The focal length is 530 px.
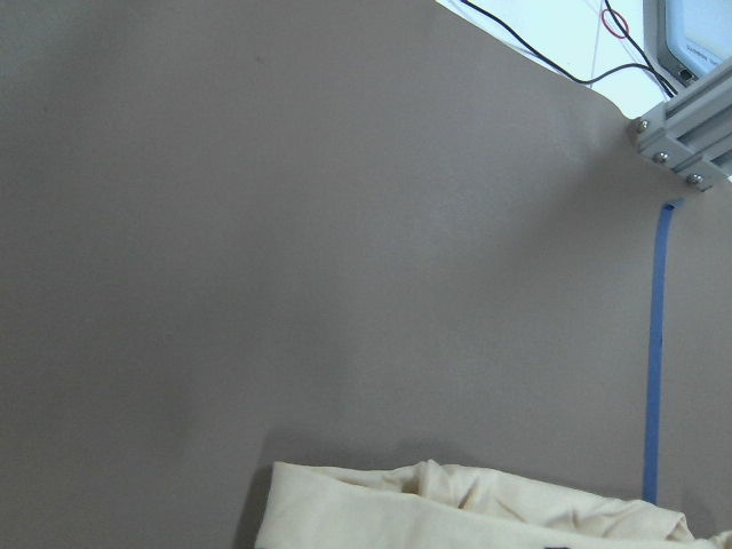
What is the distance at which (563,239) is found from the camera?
0.319 meters

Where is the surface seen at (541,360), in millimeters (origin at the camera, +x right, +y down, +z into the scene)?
(93, 44, 284)

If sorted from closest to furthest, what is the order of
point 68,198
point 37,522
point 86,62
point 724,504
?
1. point 37,522
2. point 68,198
3. point 86,62
4. point 724,504

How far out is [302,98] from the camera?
279 millimetres

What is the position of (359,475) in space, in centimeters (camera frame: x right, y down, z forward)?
(-0.3, 8.2, 22.0)

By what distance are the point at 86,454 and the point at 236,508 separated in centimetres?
5.8

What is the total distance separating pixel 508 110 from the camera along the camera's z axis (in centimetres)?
33.7

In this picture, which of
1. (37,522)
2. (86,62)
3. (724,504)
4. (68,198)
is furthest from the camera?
(724,504)

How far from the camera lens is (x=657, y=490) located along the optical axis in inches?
11.27

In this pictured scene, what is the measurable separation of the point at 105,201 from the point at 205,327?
2.65 inches

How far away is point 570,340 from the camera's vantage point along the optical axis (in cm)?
29.6

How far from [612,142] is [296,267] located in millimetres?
252

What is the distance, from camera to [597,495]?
264 mm

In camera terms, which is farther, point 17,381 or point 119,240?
point 119,240

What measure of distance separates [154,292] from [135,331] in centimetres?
1.8

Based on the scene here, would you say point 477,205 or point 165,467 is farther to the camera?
point 477,205

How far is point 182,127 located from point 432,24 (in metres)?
0.180

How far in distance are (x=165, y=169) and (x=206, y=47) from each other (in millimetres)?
74

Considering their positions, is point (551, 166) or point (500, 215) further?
point (551, 166)

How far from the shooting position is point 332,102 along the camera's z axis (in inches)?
11.22

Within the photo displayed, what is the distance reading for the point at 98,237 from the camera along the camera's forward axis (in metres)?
0.216

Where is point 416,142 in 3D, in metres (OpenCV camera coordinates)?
(0.028, -0.076, 0.299)

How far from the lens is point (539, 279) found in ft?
0.988
